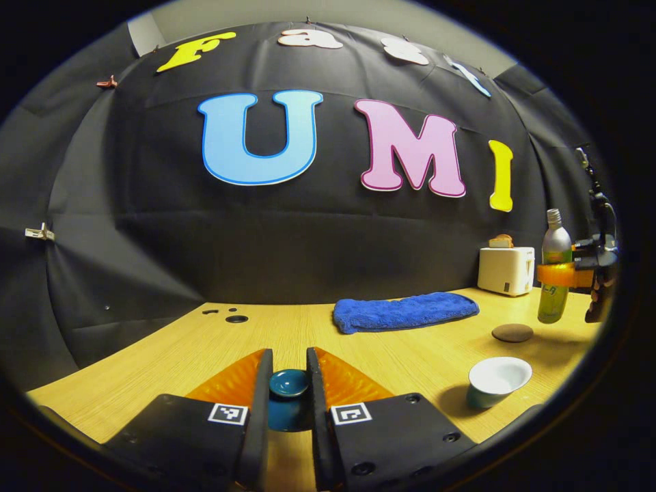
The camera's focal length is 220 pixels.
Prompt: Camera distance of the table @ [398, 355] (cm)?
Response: ~31.2 cm

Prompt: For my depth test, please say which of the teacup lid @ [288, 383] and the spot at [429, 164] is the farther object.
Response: the spot at [429, 164]

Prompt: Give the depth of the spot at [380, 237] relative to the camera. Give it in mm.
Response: ~615 mm

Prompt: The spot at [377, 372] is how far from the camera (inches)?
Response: ~10.5 in

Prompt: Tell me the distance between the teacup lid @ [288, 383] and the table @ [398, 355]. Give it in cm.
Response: ~27.6 cm

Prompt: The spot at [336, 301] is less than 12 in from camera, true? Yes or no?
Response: no

